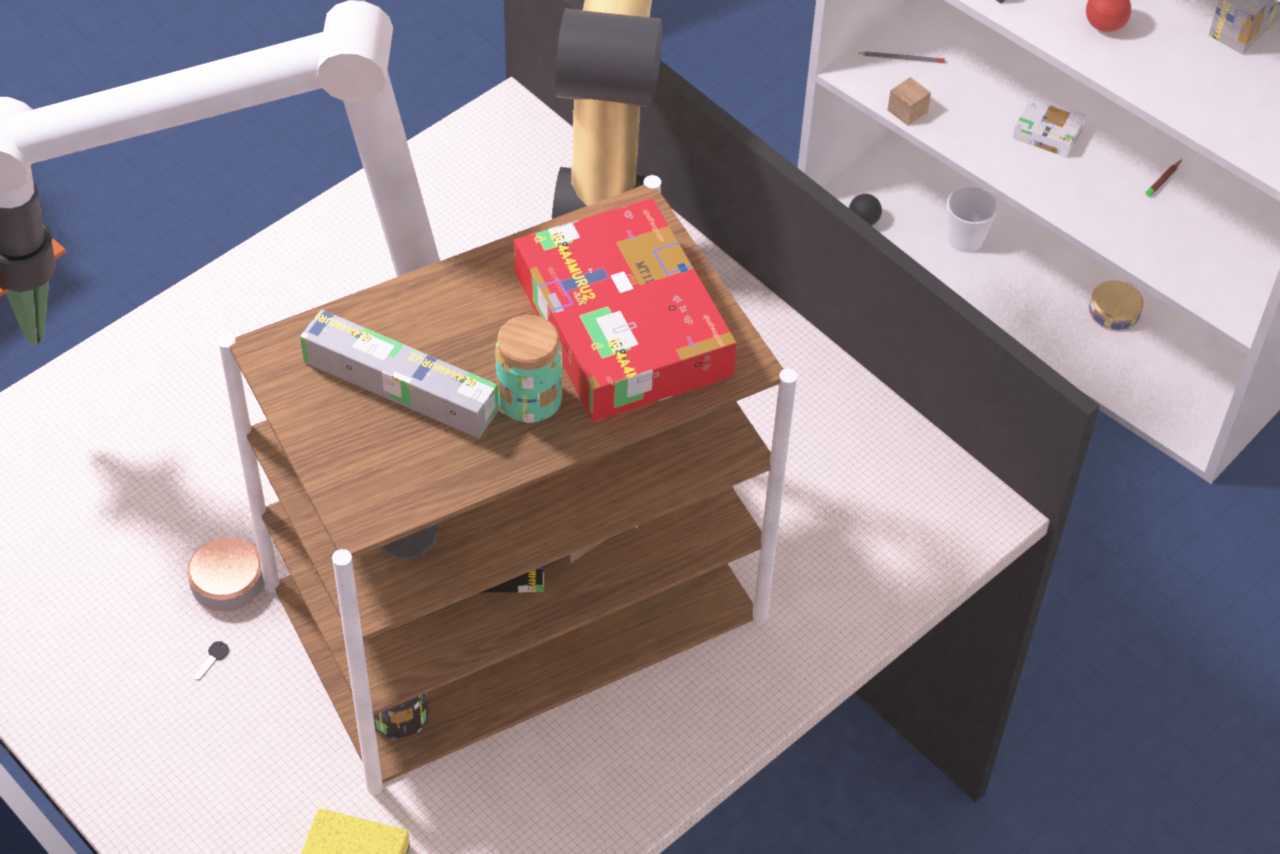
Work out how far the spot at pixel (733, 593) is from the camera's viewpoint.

2.7 m

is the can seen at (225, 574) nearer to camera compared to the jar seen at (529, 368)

No

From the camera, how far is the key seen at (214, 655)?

2.7 m

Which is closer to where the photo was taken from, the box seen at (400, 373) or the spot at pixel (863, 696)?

The box seen at (400, 373)

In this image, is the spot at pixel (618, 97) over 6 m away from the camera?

No

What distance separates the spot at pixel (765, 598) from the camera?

2.7 m

